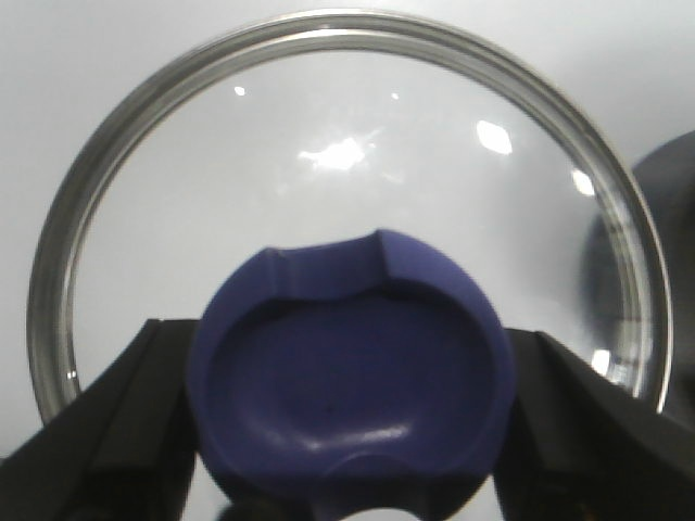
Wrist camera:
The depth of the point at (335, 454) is 0.085m.
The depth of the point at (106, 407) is 0.086m.
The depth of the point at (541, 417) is 0.090m.
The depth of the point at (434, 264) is 0.085m.
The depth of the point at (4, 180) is 0.291m.
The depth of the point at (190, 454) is 0.097m.
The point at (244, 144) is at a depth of 0.285m.
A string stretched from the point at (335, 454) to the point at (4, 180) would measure 0.283m.
